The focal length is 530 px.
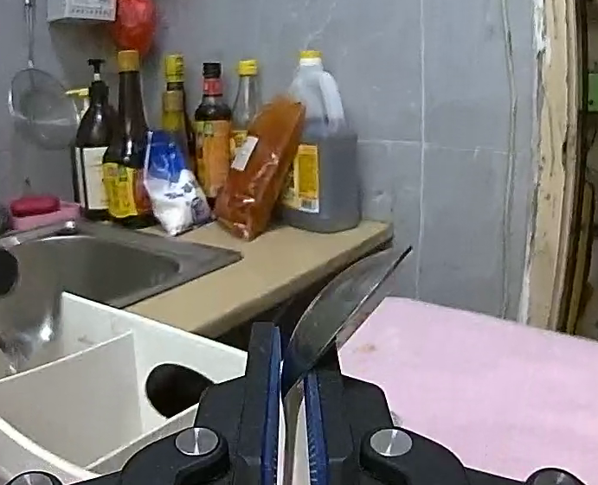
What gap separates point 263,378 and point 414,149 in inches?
26.34

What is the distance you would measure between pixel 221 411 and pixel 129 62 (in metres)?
0.739

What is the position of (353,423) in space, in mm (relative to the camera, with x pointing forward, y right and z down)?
(93, 10, 33)

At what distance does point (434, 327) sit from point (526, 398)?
118 millimetres

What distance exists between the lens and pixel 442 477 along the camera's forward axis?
0.240 ft

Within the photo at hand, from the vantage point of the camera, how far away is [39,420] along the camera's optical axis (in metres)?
0.167

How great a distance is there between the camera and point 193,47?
0.900 meters

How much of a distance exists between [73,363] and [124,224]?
0.639 m

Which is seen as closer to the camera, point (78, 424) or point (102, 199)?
point (78, 424)

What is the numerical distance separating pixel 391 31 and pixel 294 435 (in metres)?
0.689

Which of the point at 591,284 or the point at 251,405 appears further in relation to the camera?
the point at 591,284

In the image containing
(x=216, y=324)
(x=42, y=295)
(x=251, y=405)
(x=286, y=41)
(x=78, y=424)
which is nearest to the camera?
(x=251, y=405)

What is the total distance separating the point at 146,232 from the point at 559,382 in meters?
0.598

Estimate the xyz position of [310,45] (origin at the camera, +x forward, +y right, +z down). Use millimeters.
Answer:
(777, 19, -301)

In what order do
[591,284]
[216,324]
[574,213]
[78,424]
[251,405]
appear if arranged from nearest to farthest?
1. [251,405]
2. [78,424]
3. [216,324]
4. [574,213]
5. [591,284]

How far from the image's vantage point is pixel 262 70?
2.740 ft

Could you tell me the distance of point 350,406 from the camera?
0.323 ft

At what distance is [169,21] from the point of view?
0.917 metres

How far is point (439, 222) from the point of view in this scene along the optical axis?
742mm

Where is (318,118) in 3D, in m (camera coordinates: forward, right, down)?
(0.709, 0.027, -0.167)

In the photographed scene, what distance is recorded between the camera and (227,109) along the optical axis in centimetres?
85.2

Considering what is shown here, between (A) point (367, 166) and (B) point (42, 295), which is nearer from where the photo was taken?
(B) point (42, 295)

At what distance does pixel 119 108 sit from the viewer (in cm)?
75.0
